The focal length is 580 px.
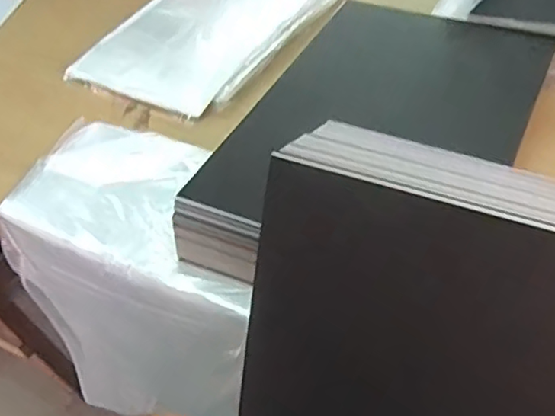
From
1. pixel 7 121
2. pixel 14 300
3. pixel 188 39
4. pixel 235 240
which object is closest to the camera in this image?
pixel 235 240

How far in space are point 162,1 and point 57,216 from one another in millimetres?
417

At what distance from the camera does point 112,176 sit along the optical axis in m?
0.618

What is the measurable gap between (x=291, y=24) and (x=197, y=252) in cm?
40.8

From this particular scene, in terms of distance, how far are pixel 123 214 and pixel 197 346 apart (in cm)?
15.3

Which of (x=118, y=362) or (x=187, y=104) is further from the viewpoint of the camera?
(x=187, y=104)

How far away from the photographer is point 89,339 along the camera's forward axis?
0.580m

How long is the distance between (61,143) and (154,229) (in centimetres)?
20.7

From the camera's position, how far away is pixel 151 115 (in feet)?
2.339

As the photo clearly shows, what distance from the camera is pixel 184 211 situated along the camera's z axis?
504 millimetres

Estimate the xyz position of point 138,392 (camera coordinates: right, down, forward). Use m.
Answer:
(-0.137, 0.182, 0.567)

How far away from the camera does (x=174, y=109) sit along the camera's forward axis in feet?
2.263

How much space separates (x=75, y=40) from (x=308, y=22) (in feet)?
1.341

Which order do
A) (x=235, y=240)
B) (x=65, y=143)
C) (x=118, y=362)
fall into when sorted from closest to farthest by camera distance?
(x=235, y=240)
(x=118, y=362)
(x=65, y=143)

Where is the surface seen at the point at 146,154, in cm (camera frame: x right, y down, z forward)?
(-14.1, -5.8, 62.4)

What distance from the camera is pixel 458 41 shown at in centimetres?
63.7

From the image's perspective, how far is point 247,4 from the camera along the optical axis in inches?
32.57

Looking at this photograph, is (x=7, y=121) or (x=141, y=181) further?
(x=7, y=121)

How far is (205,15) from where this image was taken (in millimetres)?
823

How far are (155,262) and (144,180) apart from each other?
0.110 metres

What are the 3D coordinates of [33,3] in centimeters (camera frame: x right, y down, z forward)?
(-40.1, -33.6, 95.3)

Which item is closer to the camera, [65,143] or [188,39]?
[65,143]

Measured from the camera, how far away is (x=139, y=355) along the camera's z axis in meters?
0.578
